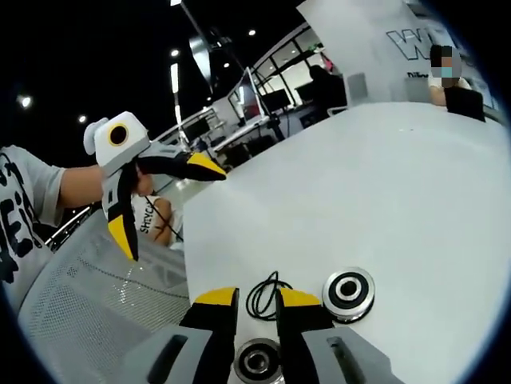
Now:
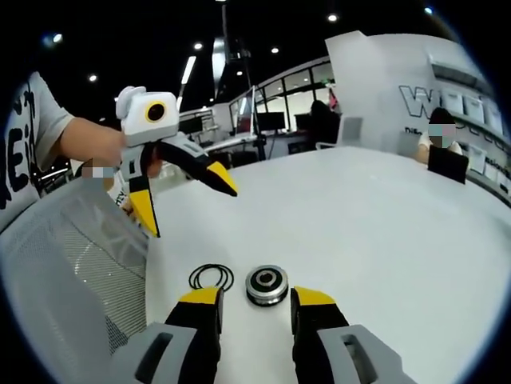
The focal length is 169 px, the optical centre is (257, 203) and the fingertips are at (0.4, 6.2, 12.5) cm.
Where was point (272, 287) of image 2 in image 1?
[357, 301]
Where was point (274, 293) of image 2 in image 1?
[360, 307]
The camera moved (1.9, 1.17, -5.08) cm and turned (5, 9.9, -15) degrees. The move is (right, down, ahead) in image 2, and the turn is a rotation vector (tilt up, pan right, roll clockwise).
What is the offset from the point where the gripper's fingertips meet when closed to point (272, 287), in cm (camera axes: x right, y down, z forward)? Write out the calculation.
In image 1: (357, 301)
Lens distortion: too large to triangulate
Estimated depth: about 14.3 cm
Right of the camera: about 1.4 cm
Down from the camera: about 7.8 cm
From the fingertips = (right, down, depth) - fingertips = (1.4, 7.8, 14.3) - (0.4, 6.2, 12.5) = (1.0, 1.6, 1.8) cm
Would closing now pinch that exact spot? no
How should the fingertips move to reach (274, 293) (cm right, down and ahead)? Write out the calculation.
In image 1: (360, 307)
Lens distortion: too large to triangulate
Estimated depth: about 13.8 cm
Right of the camera: about 1.5 cm
Down from the camera: about 8.2 cm
From the fingertips = (right, down, depth) - fingertips = (1.5, 8.2, 13.8) - (0.4, 6.2, 12.5) = (1.1, 2.0, 1.3) cm
Would closing now pinch that exact spot? no
